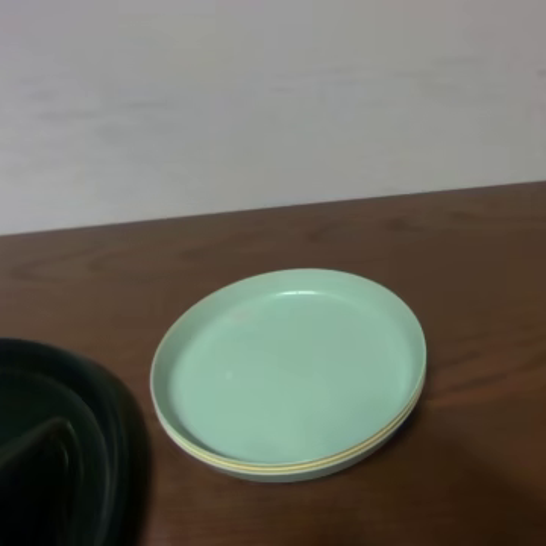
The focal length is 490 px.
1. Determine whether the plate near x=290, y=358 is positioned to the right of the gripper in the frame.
No.
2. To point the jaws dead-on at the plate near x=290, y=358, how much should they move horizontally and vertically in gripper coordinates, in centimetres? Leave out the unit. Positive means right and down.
-1.4, 13.1
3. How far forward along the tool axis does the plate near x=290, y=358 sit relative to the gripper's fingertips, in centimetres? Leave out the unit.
22.1
